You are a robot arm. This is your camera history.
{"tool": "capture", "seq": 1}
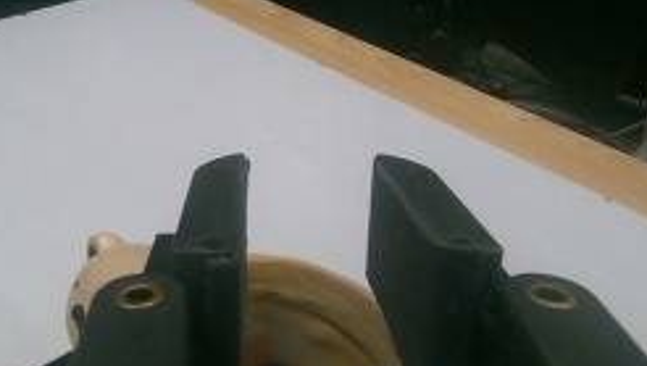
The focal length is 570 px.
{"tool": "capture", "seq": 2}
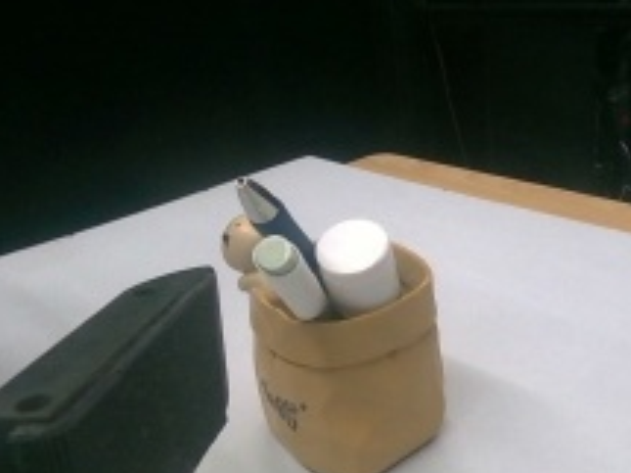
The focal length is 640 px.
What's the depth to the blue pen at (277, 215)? 20.1 centimetres.
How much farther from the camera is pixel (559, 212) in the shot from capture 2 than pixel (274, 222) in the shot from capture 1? 24.1 centimetres.
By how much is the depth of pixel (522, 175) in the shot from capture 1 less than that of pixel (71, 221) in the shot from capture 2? 87.3 centimetres.
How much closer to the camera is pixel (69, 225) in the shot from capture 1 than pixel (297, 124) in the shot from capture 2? 123.9 centimetres.
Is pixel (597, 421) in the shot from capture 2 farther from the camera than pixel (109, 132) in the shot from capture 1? No.
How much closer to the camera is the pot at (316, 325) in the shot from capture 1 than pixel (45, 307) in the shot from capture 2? 30.2 centimetres.
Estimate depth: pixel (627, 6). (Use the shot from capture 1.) 157.5 centimetres.
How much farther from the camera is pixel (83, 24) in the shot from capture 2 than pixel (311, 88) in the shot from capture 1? 78.5 centimetres.
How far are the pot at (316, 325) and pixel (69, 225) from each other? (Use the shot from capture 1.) 15.2 centimetres.
